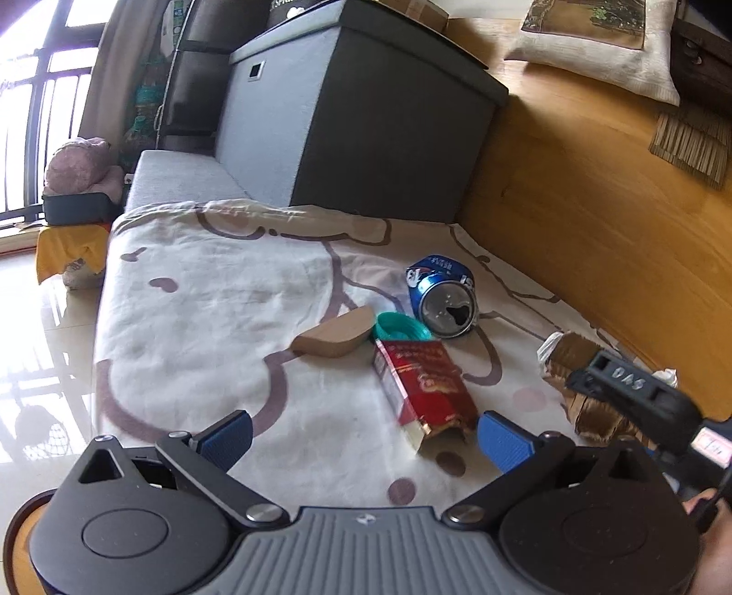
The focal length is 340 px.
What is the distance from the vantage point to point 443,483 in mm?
183

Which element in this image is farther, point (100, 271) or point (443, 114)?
point (100, 271)

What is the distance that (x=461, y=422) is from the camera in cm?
19.7

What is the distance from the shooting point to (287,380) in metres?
0.215

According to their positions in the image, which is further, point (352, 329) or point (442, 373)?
point (352, 329)

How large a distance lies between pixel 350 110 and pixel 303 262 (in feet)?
0.779

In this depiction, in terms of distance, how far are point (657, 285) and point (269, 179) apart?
0.630m

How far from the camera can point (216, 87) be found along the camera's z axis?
793mm

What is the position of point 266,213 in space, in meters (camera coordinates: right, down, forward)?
(-0.129, -0.157, 0.413)

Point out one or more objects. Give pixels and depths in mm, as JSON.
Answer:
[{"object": "red carton", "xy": [423, 389], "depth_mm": 211}, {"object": "dented blue can", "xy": [442, 302], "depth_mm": 309}, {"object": "brown cardboard scrap", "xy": [336, 334], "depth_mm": 253}, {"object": "white patterned blanket", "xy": [206, 297], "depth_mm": 259}, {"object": "teal lid", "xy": [398, 326], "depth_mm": 303}, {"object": "dark grey storage box", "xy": [366, 114], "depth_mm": 412}]

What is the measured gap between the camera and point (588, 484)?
6.2cm

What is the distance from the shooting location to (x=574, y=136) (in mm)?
423

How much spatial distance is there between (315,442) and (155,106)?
1583 mm

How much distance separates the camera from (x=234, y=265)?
313mm

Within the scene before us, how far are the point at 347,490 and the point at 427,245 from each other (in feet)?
1.548

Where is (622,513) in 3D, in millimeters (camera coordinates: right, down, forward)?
(54, 38, 49)

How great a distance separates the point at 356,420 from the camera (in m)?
0.206

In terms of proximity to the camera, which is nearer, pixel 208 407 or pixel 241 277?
pixel 208 407
